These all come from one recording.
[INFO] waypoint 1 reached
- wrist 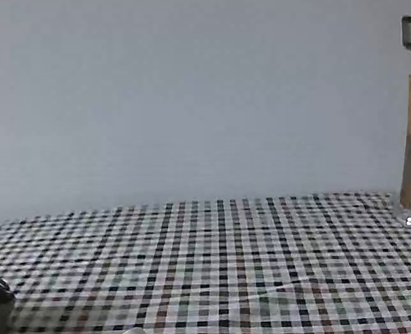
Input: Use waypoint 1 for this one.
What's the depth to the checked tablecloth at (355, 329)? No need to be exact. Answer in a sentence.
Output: The checked tablecloth at (355, 329) has a depth from the camera of 21 cm.
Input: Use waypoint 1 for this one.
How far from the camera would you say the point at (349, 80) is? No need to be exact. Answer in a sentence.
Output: The distance between the camera and the point at (349, 80) comes out to 40 cm.
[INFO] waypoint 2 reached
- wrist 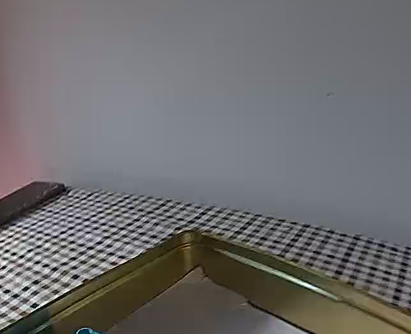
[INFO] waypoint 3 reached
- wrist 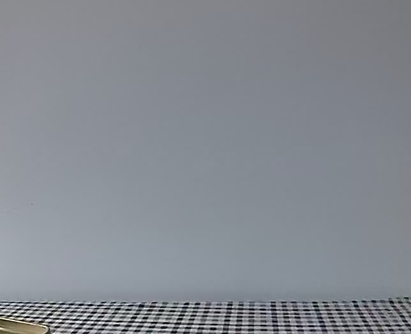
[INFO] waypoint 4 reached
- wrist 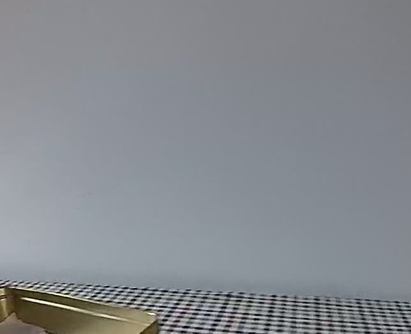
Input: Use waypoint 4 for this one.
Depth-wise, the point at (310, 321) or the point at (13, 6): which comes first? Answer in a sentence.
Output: Between the point at (310, 321) and the point at (13, 6), the one more in the foreground is the point at (310, 321).
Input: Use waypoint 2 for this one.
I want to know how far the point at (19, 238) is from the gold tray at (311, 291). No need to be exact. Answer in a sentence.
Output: The vector from the point at (19, 238) to the gold tray at (311, 291) has a length of 32 cm.
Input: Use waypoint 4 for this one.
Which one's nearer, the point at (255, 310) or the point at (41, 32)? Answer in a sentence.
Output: Comparing how far the point at (255, 310) and the point at (41, 32) are from the camera, the nearer is the point at (255, 310).
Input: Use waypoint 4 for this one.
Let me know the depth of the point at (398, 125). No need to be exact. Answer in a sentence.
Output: The point at (398, 125) lies at roughly 42 cm from the camera.
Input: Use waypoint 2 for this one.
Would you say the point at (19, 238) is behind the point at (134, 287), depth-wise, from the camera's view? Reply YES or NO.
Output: YES.
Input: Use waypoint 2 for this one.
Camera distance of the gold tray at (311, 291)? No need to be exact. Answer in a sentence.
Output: From the lens, the gold tray at (311, 291) is about 22 cm away.
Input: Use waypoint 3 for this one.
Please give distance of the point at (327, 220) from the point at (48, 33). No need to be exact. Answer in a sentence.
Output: Taking depth into account, the point at (327, 220) and the point at (48, 33) are 41 cm apart.
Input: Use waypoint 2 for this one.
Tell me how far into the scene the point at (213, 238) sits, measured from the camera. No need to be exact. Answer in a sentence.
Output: The point at (213, 238) appears at a camera distance of 26 cm.
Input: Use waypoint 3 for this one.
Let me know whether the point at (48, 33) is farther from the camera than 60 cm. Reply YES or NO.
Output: NO.
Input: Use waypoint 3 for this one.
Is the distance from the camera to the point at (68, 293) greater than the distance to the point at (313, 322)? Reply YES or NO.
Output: YES.
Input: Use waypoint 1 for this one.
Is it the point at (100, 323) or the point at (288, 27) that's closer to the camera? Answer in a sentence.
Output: For the point at (100, 323) versus the point at (288, 27), closer to the camera is the point at (100, 323).
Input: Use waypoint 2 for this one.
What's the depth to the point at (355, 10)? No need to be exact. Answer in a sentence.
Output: The point at (355, 10) is at a depth of 31 cm.
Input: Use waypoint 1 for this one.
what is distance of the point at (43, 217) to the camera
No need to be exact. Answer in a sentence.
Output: The camera sees the point at (43, 217) at a depth of 41 cm.
